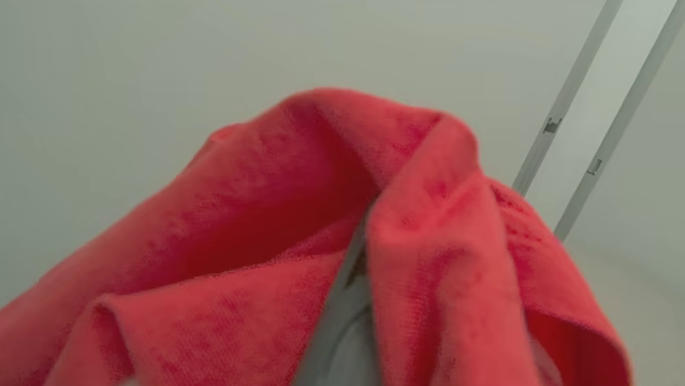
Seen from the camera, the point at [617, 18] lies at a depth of 39.1 in.
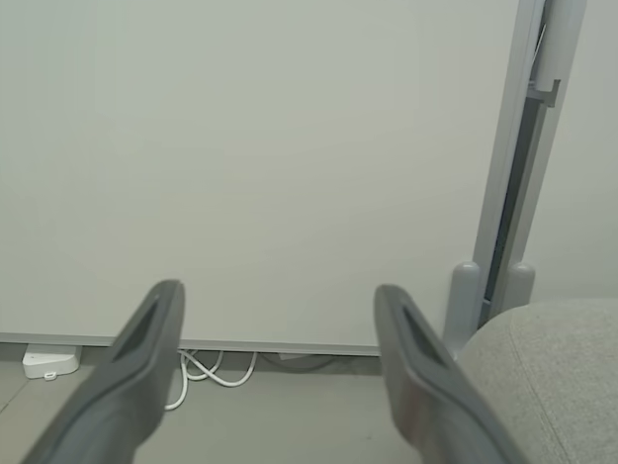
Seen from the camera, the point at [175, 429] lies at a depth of 28.3 in.
